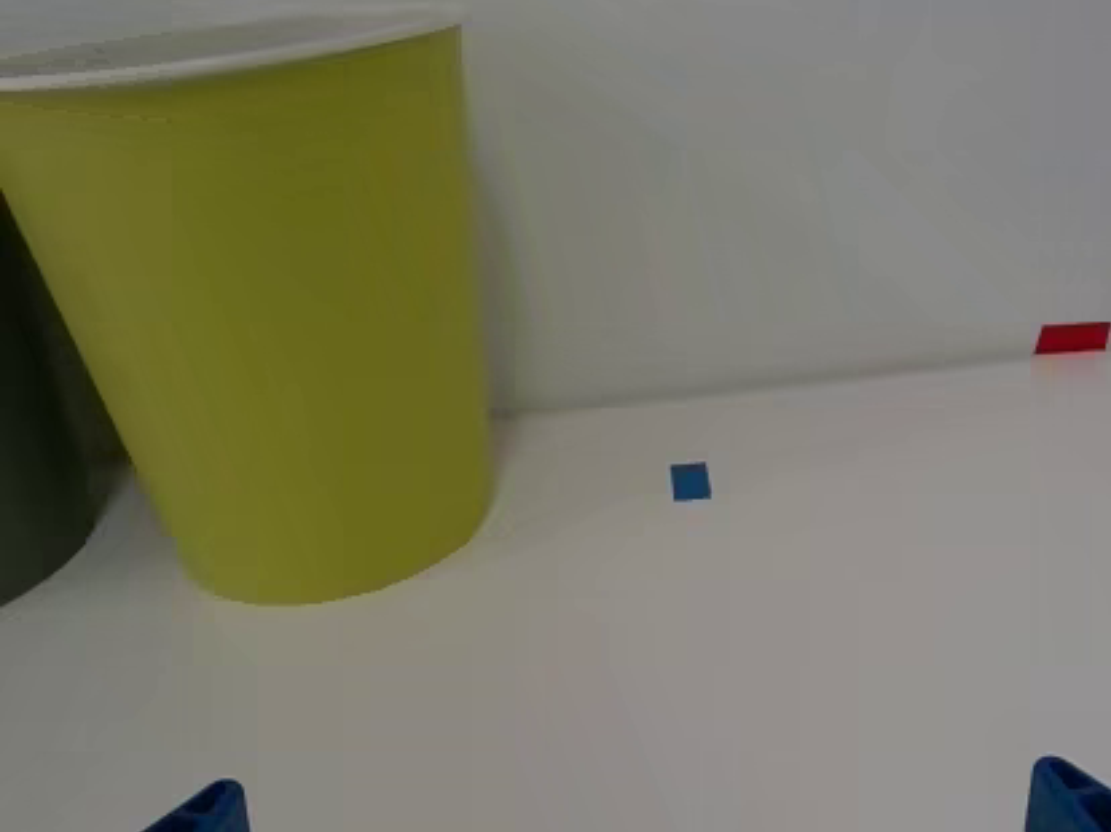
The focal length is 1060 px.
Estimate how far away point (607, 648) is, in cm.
42.7
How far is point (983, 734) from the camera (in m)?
0.365
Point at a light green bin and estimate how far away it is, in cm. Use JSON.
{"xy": [283, 304], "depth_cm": 39.9}
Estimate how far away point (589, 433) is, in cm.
60.3
